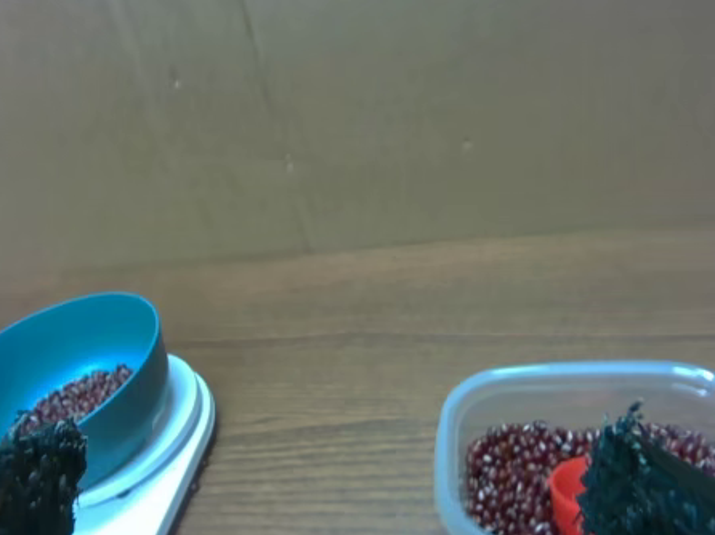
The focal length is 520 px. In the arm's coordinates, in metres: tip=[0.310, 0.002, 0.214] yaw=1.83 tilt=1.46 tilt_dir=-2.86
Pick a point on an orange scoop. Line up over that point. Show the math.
Orange scoop: at (563, 481)
Going straight down, the gripper lands: below the image
Error right in the image ≈ 0.082 m
Error up in the image ≈ 0.112 m
Image right, in the arm's axes = (cos(yaw), sin(yaw)) = (cos(1.83), sin(1.83)) = (-0.256, 0.967)
Image up, in the arm's axes = (-sin(yaw), cos(yaw)) = (-0.967, -0.256)
Move = error right * image right + error up * image up = 0.082 * (-0.256, 0.967) + 0.112 * (-0.967, -0.256) = (-0.129, 0.051) m
Target = tip + move = (0.310, 0.002) + (-0.129, 0.051) = (0.181, 0.053) m
Length of the move = sqrt((-0.129)^2 + 0.051^2) = 0.139 m
Lined up before the move (within 0.02 m)? 0.139 >= 0.02, so no
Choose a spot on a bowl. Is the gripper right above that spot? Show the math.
Bowl: at (93, 333)
Going straight down, the gripper lands: below the image
Error right in the image ≈ -0.246 m
Error up in the image ≈ 0.277 m
Image right, in the arm's axes = (cos(yaw), sin(yaw)) = (cos(1.83), sin(1.83)) = (-0.256, 0.967)
Image up, in the arm's axes = (-sin(yaw), cos(yaw)) = (-0.967, -0.256)
Move = error right * image right + error up * image up = -0.246 * (-0.256, 0.967) + 0.277 * (-0.967, -0.256) = (-0.205, -0.309) m
Target = tip + move = (0.310, 0.002) + (-0.205, -0.309) = (0.105, -0.307) m
Length of the move = sqrt((-0.205)^2 + (-0.309)^2) = 0.371 m
Lined up (within 0.02 m)? 0.371 >= 0.02, so no
